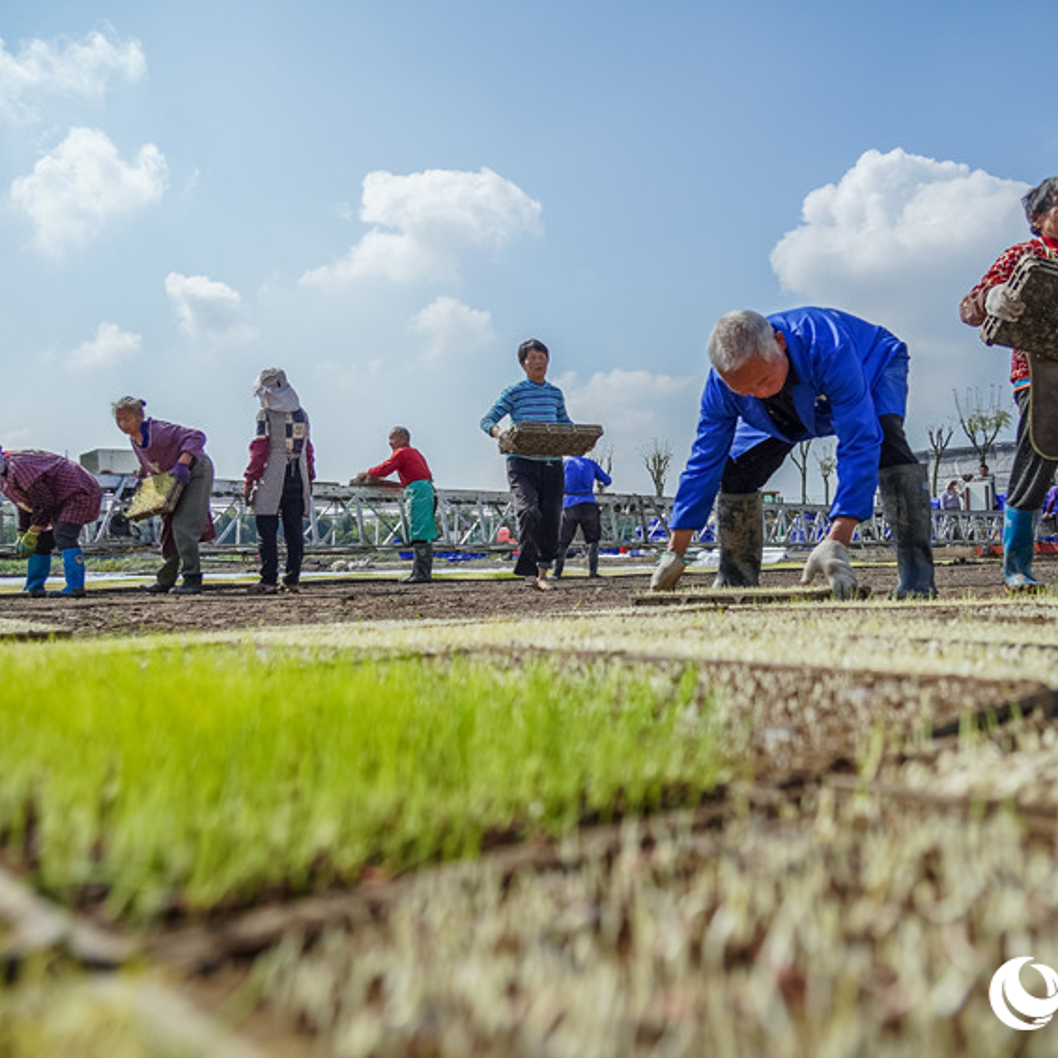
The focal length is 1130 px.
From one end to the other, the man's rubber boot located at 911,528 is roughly 0.50 meters.
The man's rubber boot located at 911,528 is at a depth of 4.26 meters.
